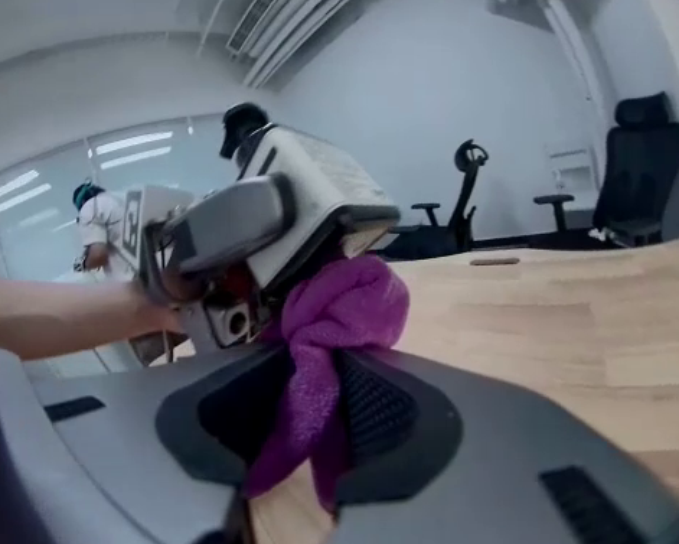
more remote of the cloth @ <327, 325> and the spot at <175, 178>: the spot at <175, 178>
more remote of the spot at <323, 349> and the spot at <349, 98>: the spot at <349, 98>
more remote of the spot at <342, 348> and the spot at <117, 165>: the spot at <117, 165>
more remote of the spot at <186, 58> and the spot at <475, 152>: the spot at <186, 58>
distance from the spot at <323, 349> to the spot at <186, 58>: 3.25 m
